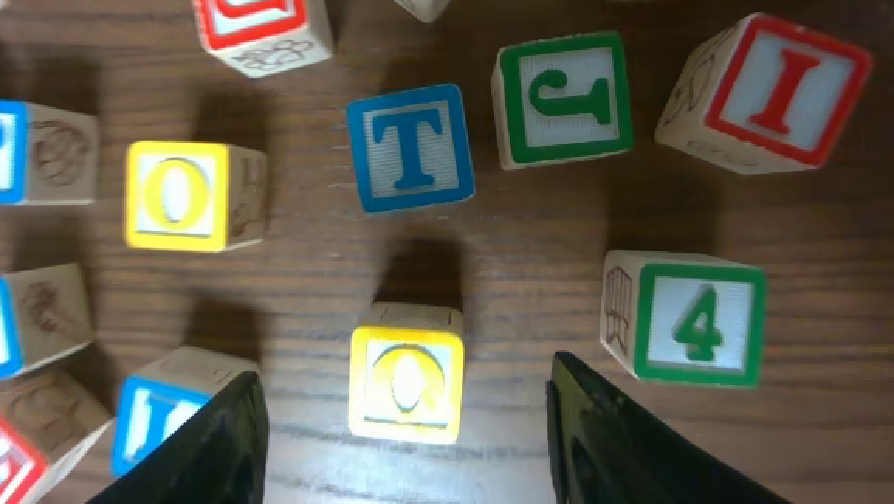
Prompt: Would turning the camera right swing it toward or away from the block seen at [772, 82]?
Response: toward

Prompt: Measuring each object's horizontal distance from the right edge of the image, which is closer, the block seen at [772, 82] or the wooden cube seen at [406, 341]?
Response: the block

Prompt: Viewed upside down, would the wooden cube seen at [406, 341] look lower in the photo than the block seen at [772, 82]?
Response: no

